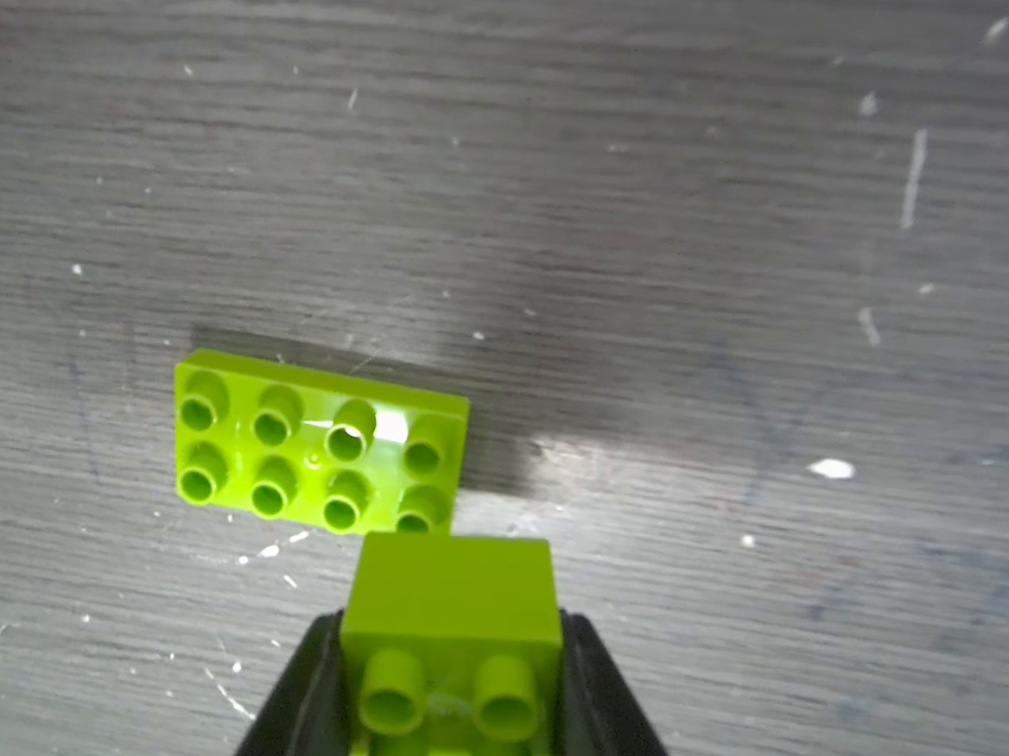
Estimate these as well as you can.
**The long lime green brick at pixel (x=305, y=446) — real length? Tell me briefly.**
The overall length of the long lime green brick at pixel (x=305, y=446) works out to 59mm.

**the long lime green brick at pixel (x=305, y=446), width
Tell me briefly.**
The long lime green brick at pixel (x=305, y=446) is approximately 31mm in width.

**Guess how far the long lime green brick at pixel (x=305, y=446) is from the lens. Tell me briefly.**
From the lens, the long lime green brick at pixel (x=305, y=446) is about 120mm away.

